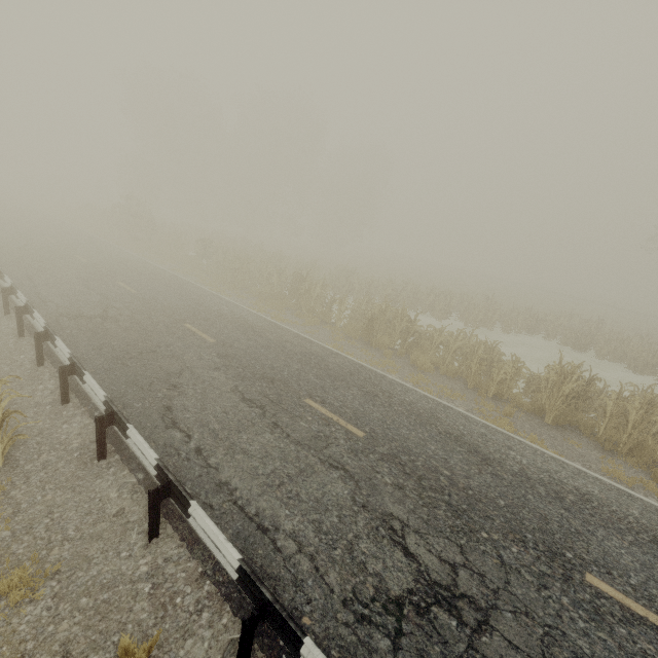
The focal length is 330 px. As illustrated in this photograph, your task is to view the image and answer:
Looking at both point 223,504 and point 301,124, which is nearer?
point 223,504

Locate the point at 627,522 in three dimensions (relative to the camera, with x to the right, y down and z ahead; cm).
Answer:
(567, 368, 625)

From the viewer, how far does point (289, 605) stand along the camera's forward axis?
13.0 feet

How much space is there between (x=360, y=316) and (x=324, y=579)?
12779 millimetres

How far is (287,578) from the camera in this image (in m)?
4.23

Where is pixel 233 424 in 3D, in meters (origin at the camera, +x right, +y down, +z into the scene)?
(-1.99, 1.99, 6.87)

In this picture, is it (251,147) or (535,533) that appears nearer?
(535,533)

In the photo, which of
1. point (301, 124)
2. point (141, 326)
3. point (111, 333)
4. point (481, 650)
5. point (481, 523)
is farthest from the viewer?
point (301, 124)

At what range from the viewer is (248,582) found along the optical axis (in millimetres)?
3486

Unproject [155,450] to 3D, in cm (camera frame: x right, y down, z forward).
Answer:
(-310, 218, 588)

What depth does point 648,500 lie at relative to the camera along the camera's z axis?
7148 millimetres

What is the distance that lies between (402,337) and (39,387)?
11563mm

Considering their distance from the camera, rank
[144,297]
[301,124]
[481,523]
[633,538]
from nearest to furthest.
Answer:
[481,523] → [633,538] → [144,297] → [301,124]

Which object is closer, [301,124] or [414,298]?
[414,298]

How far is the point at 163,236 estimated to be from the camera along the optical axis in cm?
2611

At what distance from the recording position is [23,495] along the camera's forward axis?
484 cm

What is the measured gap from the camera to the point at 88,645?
135 inches

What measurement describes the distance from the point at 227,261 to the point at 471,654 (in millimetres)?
19146

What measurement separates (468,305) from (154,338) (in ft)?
63.2

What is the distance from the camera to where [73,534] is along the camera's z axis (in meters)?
4.45

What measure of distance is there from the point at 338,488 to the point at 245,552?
182cm

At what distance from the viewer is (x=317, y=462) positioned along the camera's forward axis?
6.22m
